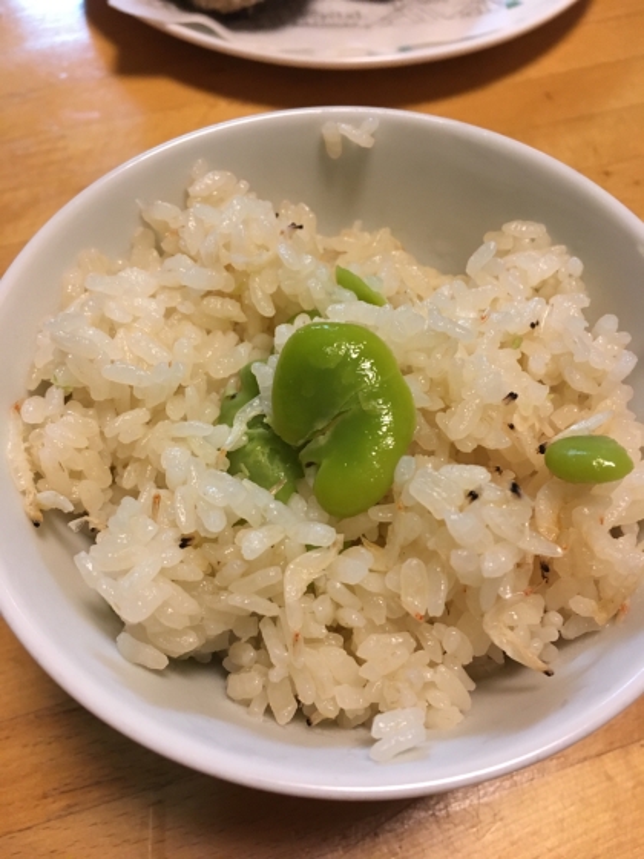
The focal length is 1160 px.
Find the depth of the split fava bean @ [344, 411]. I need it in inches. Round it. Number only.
7
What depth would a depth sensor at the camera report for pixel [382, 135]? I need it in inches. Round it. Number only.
8
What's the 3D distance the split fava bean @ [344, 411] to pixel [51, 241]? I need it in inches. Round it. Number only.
2
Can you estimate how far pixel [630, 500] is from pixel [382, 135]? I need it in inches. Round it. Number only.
3
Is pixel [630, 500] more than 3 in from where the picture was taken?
Yes.
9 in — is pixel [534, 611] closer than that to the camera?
Yes.
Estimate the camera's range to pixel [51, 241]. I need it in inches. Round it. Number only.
7
